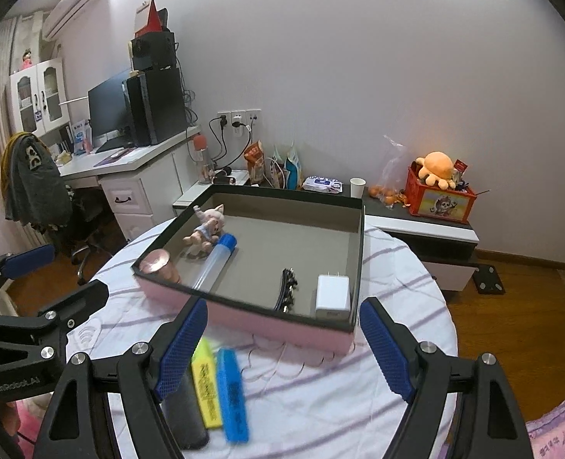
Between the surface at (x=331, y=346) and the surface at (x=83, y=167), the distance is 139.9 cm.
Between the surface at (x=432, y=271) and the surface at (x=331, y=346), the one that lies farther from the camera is the surface at (x=432, y=271).
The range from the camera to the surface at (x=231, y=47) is 90.5 cm.
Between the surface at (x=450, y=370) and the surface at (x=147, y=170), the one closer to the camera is the surface at (x=450, y=370).
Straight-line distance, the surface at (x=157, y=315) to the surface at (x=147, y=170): 81.5 cm.
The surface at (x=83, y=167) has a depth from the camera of 91.7 cm.
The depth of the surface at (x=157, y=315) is 26.7 cm.
